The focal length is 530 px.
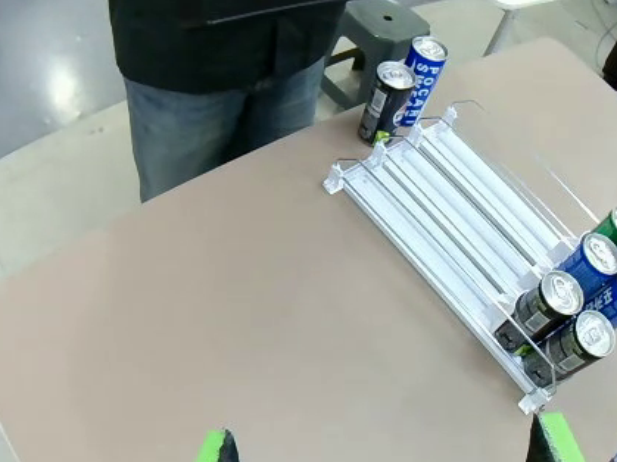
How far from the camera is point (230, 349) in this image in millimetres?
547

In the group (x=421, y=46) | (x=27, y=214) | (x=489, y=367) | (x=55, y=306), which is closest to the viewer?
(x=55, y=306)

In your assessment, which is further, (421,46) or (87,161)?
(87,161)

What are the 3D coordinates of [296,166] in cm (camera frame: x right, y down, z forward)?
(-1.6, -8.3, 69.1)

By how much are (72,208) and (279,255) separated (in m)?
1.231

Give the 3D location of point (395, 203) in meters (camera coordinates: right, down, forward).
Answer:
(0.111, -0.036, 0.680)

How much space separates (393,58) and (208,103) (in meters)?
1.167

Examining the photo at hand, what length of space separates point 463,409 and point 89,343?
16.26 inches

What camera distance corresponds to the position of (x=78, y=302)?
54.5 cm

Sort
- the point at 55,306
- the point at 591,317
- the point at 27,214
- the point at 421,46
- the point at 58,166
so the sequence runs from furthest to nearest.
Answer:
1. the point at 58,166
2. the point at 27,214
3. the point at 421,46
4. the point at 55,306
5. the point at 591,317

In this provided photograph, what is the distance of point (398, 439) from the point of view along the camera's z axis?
52.2 centimetres

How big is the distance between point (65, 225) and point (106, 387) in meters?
1.220

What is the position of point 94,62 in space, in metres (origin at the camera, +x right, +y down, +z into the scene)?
(-0.865, -0.695, 1.984)

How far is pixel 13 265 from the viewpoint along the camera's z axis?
1467 mm

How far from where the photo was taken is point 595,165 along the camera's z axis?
0.818 m

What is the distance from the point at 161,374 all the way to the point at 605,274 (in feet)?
1.580

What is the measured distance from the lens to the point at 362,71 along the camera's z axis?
192.1cm

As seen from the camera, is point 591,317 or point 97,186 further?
point 97,186

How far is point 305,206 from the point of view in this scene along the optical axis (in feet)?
2.165

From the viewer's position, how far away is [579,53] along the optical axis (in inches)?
103.88

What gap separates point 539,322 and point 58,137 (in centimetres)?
173.4

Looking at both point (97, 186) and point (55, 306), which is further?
point (97, 186)

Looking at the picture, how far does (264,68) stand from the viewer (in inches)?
27.87
